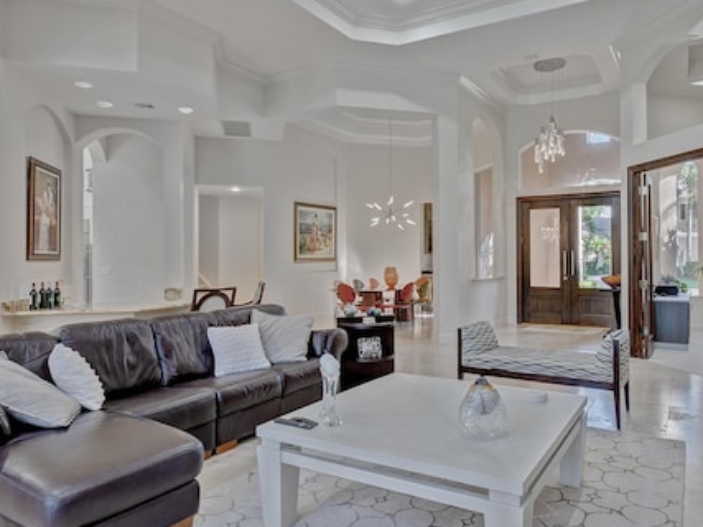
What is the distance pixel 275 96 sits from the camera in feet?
26.2

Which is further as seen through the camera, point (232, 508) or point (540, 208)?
point (540, 208)

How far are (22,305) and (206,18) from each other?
344 cm

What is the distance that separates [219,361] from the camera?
4.06 metres

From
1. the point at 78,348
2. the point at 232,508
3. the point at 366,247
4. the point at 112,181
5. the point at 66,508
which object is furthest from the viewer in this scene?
the point at 366,247

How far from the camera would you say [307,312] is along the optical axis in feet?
32.9

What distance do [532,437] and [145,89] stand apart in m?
5.59

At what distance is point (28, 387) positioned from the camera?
2.84 m

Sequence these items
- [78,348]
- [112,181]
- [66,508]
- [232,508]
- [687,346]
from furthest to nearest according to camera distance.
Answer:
[112,181] → [687,346] → [78,348] → [232,508] → [66,508]

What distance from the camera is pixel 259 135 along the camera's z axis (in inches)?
353

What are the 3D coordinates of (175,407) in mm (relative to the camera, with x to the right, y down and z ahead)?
(-1007, 835, 3322)

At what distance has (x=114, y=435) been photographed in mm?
2656

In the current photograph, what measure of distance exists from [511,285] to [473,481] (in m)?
7.85

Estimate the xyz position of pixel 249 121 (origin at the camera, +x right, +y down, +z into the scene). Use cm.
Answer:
(-145, -206, 806)

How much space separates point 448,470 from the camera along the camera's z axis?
2096mm

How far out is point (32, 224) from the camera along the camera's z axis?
6349 millimetres

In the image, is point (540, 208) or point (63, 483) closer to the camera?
point (63, 483)

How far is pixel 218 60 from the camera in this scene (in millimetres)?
7183

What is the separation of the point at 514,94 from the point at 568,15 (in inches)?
129

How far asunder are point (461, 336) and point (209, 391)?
2.14 metres

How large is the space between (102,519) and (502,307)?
8042 mm

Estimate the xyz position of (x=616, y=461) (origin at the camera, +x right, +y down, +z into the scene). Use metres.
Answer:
(1.62, 1.22, 3.19)
